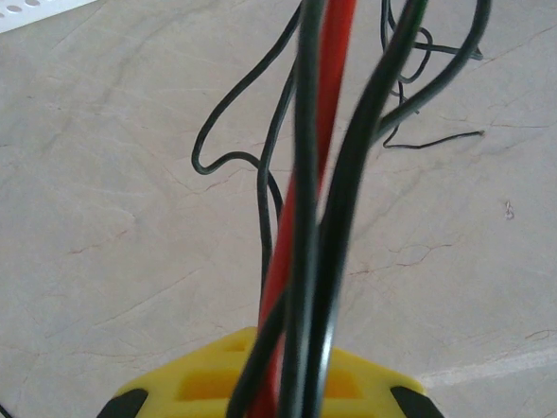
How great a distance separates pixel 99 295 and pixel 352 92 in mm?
219

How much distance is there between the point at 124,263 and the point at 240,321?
9.0cm

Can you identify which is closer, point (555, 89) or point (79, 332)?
point (555, 89)

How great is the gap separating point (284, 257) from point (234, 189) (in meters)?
0.187

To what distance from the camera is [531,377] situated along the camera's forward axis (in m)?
0.214

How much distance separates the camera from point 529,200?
0.219 meters

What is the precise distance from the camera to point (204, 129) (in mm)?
247

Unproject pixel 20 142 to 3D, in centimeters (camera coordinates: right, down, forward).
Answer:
(-19.4, -5.0, 26.9)

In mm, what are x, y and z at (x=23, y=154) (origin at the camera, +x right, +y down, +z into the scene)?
(-191, -41, 269)

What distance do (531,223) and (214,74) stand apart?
0.712 feet

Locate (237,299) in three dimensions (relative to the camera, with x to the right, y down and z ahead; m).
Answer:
(-0.026, 0.059, 0.241)

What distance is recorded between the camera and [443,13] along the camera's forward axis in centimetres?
23.0

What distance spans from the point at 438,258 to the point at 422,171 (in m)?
0.053

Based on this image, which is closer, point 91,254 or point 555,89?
point 555,89

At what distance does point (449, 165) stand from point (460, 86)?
0.049 meters

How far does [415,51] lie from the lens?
23.1 centimetres

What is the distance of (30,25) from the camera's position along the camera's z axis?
27.2 centimetres

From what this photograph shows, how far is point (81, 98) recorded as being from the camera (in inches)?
10.37

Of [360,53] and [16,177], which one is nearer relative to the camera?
[360,53]

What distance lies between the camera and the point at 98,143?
0.260 m

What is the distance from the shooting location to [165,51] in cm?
25.6
